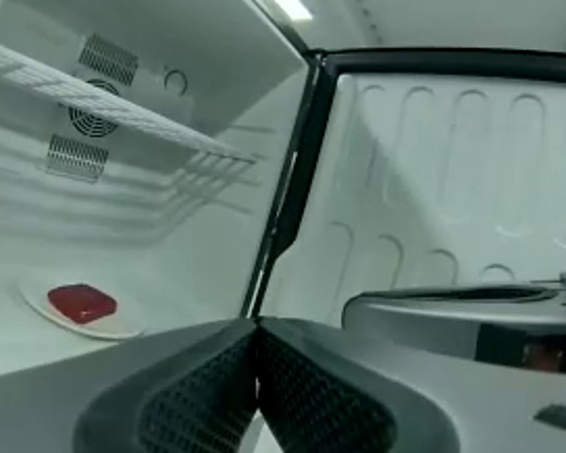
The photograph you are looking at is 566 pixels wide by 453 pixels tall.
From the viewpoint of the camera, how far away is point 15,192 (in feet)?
1.04

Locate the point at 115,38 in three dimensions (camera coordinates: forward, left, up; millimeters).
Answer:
(354, 237, 258)

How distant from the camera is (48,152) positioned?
0.34 metres

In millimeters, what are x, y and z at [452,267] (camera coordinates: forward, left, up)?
(314, -174, -46)

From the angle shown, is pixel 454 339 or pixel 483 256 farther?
pixel 483 256

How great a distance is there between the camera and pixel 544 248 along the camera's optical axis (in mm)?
266

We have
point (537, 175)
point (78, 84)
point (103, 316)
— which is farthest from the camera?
point (103, 316)

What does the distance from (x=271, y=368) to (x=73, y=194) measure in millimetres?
416

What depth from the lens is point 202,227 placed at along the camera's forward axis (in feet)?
1.59

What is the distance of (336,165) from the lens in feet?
1.27

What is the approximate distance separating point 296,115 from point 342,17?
2604mm

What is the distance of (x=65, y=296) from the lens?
322mm

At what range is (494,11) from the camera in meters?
1.83

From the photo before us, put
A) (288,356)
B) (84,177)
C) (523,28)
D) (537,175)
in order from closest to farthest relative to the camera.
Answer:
(288,356) < (537,175) < (84,177) < (523,28)

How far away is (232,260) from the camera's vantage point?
1.490 feet

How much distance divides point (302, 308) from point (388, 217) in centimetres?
15.0

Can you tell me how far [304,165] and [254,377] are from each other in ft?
1.07

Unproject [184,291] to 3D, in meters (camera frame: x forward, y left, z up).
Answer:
(0.493, 0.155, -0.108)

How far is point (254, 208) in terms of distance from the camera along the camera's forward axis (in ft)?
1.45

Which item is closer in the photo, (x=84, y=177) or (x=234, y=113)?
(x=84, y=177)

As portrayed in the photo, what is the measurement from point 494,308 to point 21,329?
375mm

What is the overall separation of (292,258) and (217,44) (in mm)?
304

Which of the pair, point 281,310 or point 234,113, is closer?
point 281,310
